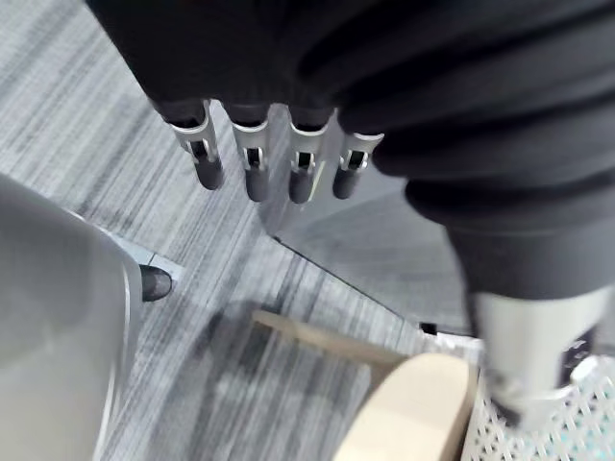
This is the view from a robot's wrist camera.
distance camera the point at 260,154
approx. 14.1 cm
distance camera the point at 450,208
approx. 7.1 cm
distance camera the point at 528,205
approx. 5.9 cm
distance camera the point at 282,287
approx. 68.6 cm
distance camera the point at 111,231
approx. 52.6 cm
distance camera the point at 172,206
approx. 58.1 cm
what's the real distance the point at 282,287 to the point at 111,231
approx. 35.4 cm
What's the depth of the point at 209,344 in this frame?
approx. 59.3 cm
